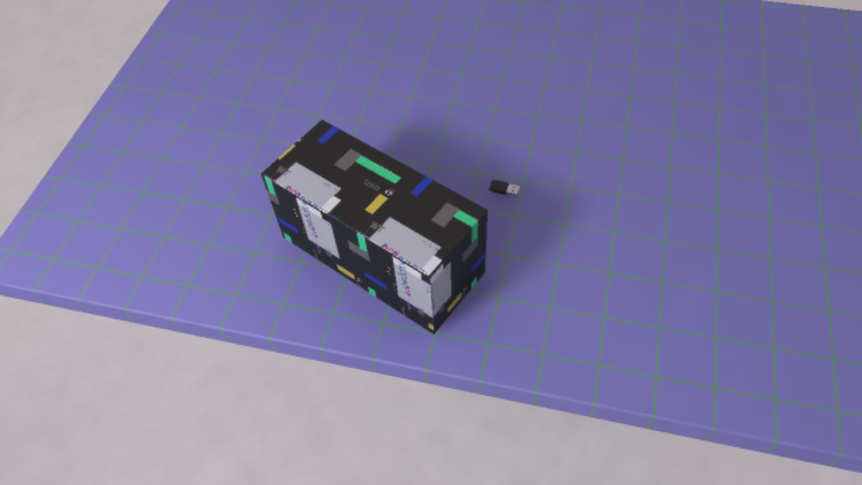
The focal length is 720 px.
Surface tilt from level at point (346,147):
0 degrees
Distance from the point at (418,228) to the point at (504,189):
18.0 centimetres
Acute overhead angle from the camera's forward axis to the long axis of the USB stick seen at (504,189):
69 degrees
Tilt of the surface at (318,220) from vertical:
0 degrees
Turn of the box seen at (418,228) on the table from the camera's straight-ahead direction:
50 degrees
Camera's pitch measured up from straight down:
36 degrees
